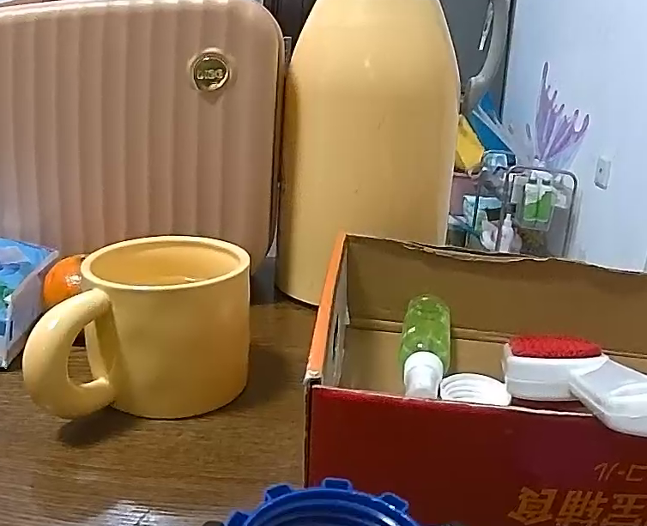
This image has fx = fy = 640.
Prompt: What's the distance to the spot at pixel (426, 281) from the camera position?
(a) 44.9 centimetres
(b) 28.1 centimetres
Response: a

Prompt: how far away is the spot at pixel (456, 440) from the camera in this shot
(a) 49.6 centimetres
(b) 106.5 centimetres
(c) 23.1 centimetres
(d) 10.7 centimetres
Response: c

Prompt: How much is the distance from the spot at pixel (456, 440) to the spot at pixel (263, 226)?
(a) 47.2 centimetres
(b) 28.8 centimetres
Response: b

Prompt: Distance, the spot at pixel (289, 522) to the spot at pixel (426, 281)?
(a) 52.6 centimetres
(b) 32.1 centimetres
(c) 86.3 centimetres
(d) 141.7 centimetres
Response: b

Prompt: The spot at pixel (263, 226) vs the spot at pixel (379, 398): how much deeper into the scene is the first?
(a) 25.6 centimetres
(b) 2.5 centimetres
(c) 5.5 centimetres
(d) 11.8 centimetres
Response: a

Prompt: What depth would a depth sensor at the camera report for the spot at pixel (289, 522)?
(a) 14.2 centimetres
(b) 23.2 centimetres
Response: a

